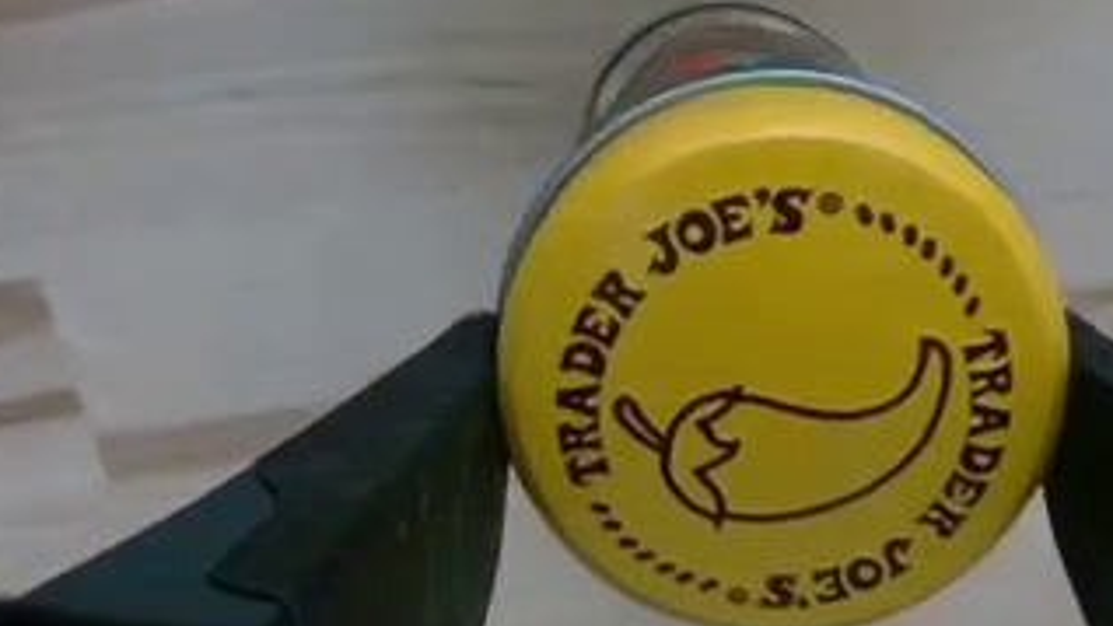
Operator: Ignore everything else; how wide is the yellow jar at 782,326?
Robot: Best guess: 1.9 inches.
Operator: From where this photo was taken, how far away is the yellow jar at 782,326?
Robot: It's 3.6 inches away.
